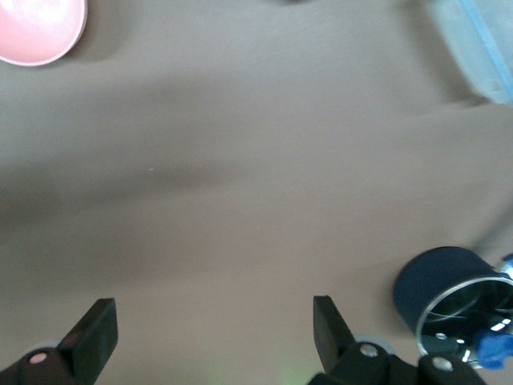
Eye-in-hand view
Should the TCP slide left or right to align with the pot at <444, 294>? right
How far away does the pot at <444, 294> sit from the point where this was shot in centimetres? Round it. 46 cm
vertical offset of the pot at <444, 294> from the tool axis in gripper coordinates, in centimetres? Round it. down by 13 cm
